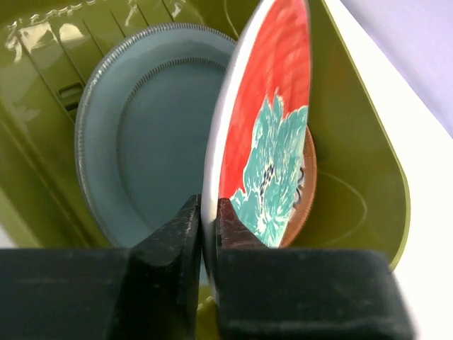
Give the depth of the grey-blue plate at (141, 163) relative to the camera. (Unit: inches)
around 8.8 inches
Give the depth of the red plate at (265, 106) relative to the camera. (Unit: inches)
around 7.9 inches
Give the depth of the brown-rimmed plate at (310, 180) relative to the camera. (Unit: inches)
around 11.6 inches
aim check on the grey-blue plate at (141, 163), tolerance 1 inch
True or false?
false
